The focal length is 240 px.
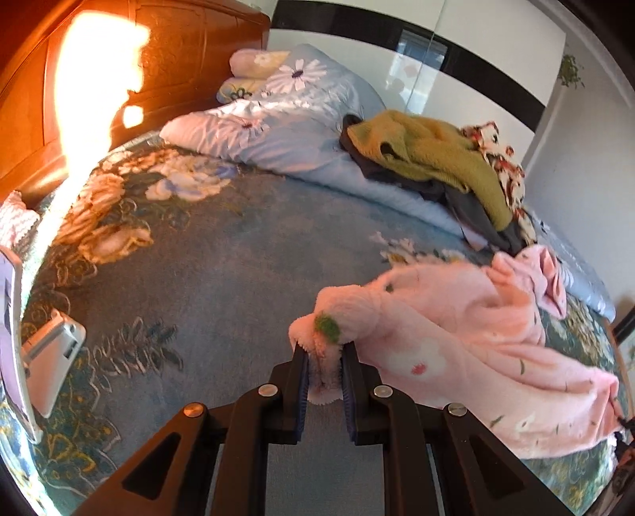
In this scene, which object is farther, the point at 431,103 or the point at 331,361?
the point at 431,103

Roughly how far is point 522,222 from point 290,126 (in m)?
0.591

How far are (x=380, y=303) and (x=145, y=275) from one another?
0.251 meters

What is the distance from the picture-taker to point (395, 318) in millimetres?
123

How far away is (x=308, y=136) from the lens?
45.4 cm

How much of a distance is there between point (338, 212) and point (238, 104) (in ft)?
1.718

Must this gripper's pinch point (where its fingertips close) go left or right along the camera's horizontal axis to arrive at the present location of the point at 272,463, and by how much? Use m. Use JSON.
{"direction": "left", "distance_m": 0.036}

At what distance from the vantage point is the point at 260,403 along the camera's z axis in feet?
0.226

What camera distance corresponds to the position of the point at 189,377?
17.0cm

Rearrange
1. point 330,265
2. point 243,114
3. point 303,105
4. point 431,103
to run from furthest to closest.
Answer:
point 431,103, point 303,105, point 243,114, point 330,265

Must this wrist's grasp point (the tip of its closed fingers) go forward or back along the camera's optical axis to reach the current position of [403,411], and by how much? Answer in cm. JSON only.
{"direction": "back", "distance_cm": 6.6}

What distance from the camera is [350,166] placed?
42.6cm

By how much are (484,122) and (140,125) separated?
1902 millimetres

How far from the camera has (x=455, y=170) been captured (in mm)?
362

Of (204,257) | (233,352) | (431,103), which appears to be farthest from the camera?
(431,103)

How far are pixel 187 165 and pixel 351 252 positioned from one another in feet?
1.259

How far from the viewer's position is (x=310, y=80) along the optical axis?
2.169 feet

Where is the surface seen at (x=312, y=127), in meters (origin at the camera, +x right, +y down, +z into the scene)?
(-0.023, -0.385, 0.534)

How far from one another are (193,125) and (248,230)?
344mm

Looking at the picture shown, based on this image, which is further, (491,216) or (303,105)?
(303,105)

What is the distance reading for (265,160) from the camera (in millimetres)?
428

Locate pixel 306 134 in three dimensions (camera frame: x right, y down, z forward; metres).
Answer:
(-0.032, -0.313, 0.461)

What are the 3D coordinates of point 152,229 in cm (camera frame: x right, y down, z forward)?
(-23.6, -7.0, 27.7)

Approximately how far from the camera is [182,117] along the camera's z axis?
0.413m

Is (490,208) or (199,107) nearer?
(490,208)

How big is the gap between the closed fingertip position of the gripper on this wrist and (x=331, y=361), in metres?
0.026

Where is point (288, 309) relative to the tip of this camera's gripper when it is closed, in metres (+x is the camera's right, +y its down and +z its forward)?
(-0.033, -0.004, 0.115)
